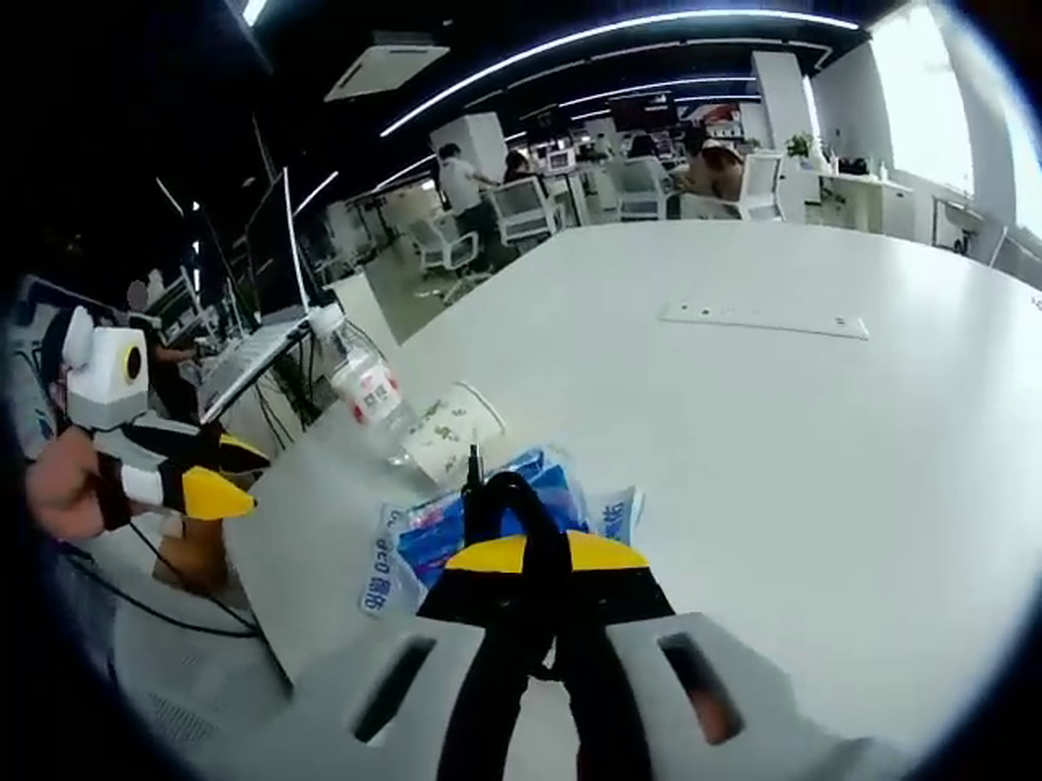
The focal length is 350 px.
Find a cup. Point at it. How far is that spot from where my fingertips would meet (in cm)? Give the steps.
Where the fingertips would meet: pixel (564, 521), depth ≈ 12.8 cm
Cup: pixel (461, 418), depth ≈ 28.6 cm
Ahead = object depth − fingertip depth = 28.6 − 12.8 = 15.8 cm
Right of the fingertips ≈ -7.4 cm
Down from the fingertips ≈ -2.4 cm
Distance = √(ahead² + right² + down²) = √(15.8² + (-7.4)² + (-2.4)²) = 17.6 cm
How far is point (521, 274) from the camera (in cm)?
74.9
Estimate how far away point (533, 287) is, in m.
0.660
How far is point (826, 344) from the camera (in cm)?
29.1
